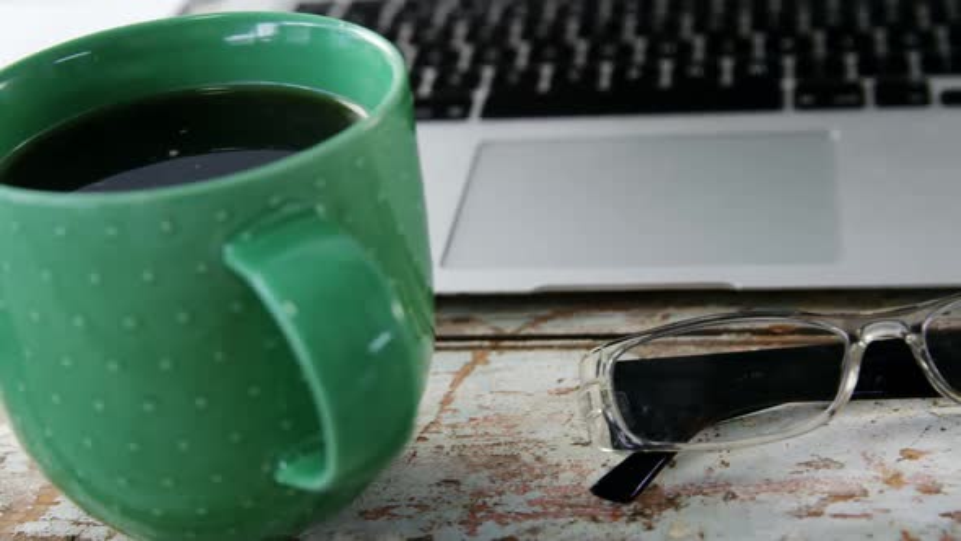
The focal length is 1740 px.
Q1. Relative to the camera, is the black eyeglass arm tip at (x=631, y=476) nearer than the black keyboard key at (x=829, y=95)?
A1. Yep

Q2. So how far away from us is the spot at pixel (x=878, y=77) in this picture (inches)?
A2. 20

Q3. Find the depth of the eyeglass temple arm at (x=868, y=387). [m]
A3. 0.40

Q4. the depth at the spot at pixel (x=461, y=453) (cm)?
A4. 40

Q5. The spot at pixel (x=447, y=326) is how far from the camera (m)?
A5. 0.44

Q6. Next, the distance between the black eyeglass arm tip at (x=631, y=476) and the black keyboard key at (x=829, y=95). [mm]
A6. 178

